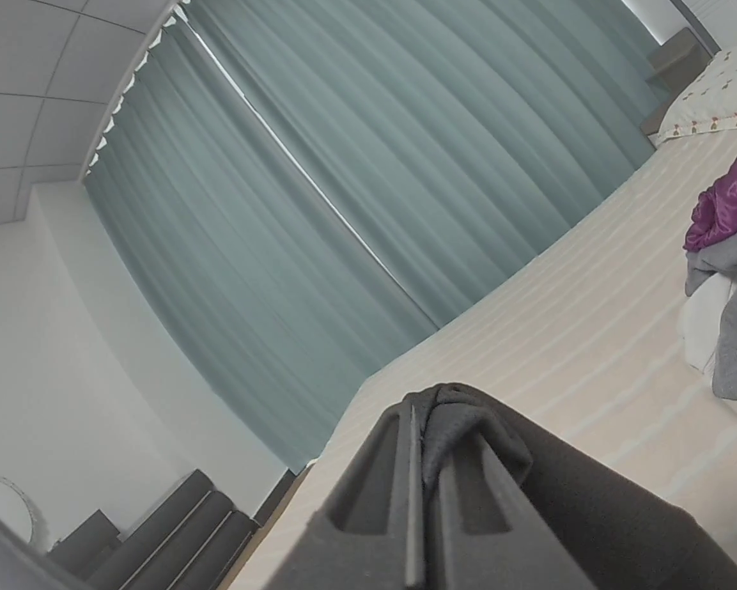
depth from camera for the spot at pixel (299,81)
[a] 143.1cm [b] 90.9cm
=> [a] 143.1cm
From this vantage point, how far off is the spot at pixel (188,470)?
[a] 46.1cm [b] 22.3cm [c] 95.4cm [d] 197.5cm
=> [d] 197.5cm
Is it the spot at pixel (549,22) or the spot at pixel (708,380) that's closer to the camera?
[a] the spot at pixel (708,380) [b] the spot at pixel (549,22)
=> [a] the spot at pixel (708,380)
how far between the spot at pixel (708,380) and the spot at pixel (188,470)
[a] 2045.8cm [b] 1021.0cm [c] 254.3cm [d] 509.6cm
=> [c] 254.3cm
Is the distance from the camera to the spot at pixel (466,377) smaller than the distance from the camera to the spot at pixel (325,240)?
[a] Yes [b] No
=> [a] Yes
Give me the depth of the spot at pixel (619,460).
[a] 28.6cm [b] 10.1cm [c] 48.2cm [d] 17.0cm
=> [a] 28.6cm
